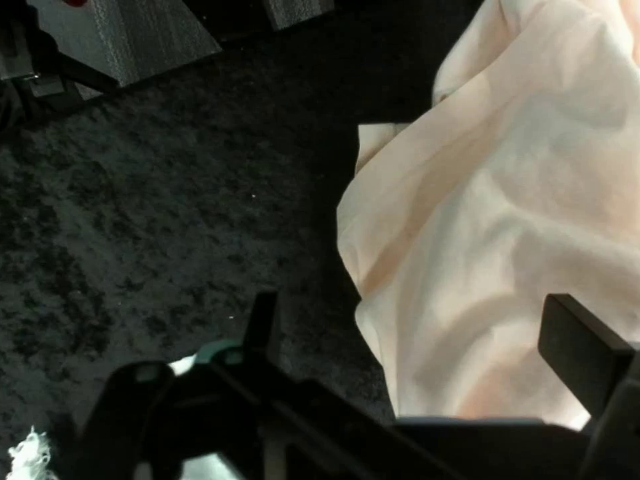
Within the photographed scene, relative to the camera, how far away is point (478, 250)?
20.6 centimetres

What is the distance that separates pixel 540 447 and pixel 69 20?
133.1 centimetres

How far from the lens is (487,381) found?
19.5 cm

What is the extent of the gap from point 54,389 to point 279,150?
0.194 metres

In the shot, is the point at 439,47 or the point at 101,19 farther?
the point at 101,19

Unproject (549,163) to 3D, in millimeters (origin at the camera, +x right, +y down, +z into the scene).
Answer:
(95, -31, 202)

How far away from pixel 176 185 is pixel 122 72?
1025 millimetres

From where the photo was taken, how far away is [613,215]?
0.625ft

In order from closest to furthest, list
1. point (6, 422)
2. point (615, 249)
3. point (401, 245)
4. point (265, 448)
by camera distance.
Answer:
1. point (265, 448)
2. point (615, 249)
3. point (401, 245)
4. point (6, 422)

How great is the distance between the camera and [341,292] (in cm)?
27.6

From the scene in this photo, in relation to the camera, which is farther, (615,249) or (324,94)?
(324,94)

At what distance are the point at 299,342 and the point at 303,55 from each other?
0.518ft

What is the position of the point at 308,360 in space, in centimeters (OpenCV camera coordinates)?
(-0.7, 7.0, 28.2)

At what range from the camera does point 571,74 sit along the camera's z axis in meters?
0.209

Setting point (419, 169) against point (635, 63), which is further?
point (419, 169)

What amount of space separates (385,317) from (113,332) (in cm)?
16.1

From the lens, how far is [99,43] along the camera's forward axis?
1.139 m

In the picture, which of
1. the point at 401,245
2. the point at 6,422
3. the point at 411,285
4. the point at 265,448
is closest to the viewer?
the point at 265,448

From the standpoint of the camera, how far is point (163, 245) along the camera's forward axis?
0.276m

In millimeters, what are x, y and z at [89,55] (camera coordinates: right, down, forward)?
(-537, -430, 1143)

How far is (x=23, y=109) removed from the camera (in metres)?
1.133

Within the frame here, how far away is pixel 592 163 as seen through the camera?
194 millimetres

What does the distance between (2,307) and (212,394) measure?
23.7 cm
